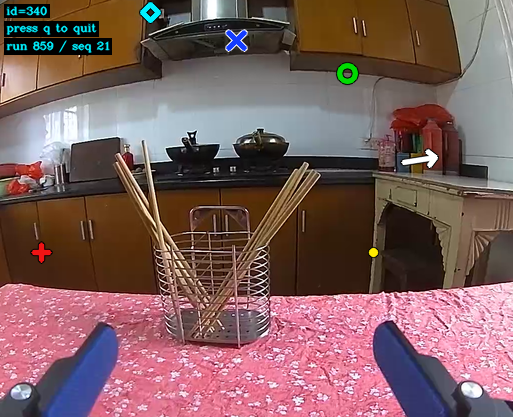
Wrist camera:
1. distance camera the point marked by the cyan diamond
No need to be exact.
1.6 meters
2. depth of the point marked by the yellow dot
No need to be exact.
1.5 meters
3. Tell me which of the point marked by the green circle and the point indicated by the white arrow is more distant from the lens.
the point marked by the green circle
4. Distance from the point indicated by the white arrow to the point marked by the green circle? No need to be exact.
0.8 meters
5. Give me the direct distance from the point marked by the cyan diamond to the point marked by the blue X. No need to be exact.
0.6 meters
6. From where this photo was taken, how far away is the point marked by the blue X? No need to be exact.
1.7 meters
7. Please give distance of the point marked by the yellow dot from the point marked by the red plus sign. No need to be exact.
1.9 meters
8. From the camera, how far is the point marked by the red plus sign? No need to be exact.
1.6 meters
